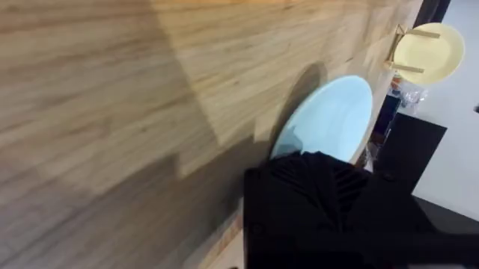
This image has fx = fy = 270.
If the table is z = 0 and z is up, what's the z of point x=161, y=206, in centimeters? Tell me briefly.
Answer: It's 0.0 centimetres up.
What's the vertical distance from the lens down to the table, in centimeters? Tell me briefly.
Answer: The camera is at 6.4 centimetres.
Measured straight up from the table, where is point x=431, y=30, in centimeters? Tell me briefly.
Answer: It's 5.7 centimetres up.
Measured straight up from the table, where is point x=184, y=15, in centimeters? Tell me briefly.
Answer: It's 0.0 centimetres up.
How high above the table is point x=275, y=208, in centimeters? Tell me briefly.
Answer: It's 3.7 centimetres up.
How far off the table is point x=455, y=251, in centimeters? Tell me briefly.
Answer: It's 9.3 centimetres up.
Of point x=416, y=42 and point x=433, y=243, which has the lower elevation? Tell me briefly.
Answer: Point x=416, y=42 is lower.
